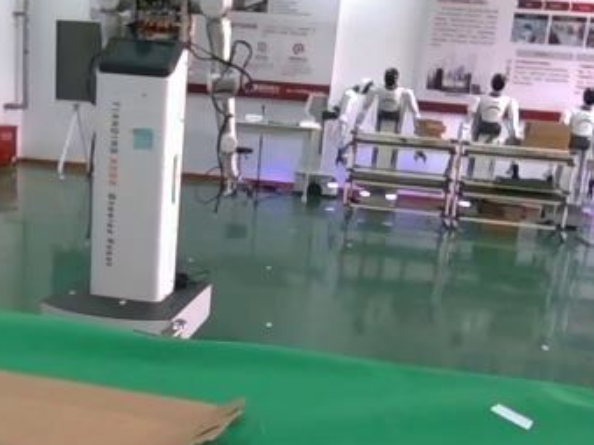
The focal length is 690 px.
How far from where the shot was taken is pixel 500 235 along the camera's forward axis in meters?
5.71

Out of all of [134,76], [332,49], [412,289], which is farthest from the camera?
[332,49]

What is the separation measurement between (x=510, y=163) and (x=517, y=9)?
4.542 feet

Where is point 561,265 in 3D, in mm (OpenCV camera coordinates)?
(1847, 311, 4933)

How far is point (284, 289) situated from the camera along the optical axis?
3823 mm

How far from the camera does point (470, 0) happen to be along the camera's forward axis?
632.8 centimetres

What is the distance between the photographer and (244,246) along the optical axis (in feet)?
15.32

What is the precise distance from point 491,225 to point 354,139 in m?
1.36

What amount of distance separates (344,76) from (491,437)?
608.8cm

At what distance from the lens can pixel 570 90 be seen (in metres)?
6.31

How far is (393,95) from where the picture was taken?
20.102ft

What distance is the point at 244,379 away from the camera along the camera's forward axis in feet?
2.30

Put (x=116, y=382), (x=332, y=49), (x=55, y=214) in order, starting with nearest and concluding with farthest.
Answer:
1. (x=116, y=382)
2. (x=55, y=214)
3. (x=332, y=49)

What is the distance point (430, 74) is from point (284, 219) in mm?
2025

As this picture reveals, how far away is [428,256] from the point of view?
191.64 inches

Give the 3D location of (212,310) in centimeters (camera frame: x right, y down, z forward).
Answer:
(-41.4, 43.6, 333.1)

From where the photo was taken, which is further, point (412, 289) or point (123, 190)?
point (412, 289)

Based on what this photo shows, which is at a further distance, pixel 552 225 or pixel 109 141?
pixel 552 225

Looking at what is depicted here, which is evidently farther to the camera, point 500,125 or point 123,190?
point 500,125

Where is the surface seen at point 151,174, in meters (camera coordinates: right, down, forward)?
(-0.532, -0.173, 2.506)

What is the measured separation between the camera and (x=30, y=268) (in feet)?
12.55

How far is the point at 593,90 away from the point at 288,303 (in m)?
4.03

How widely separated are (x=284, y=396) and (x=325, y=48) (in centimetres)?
605.0
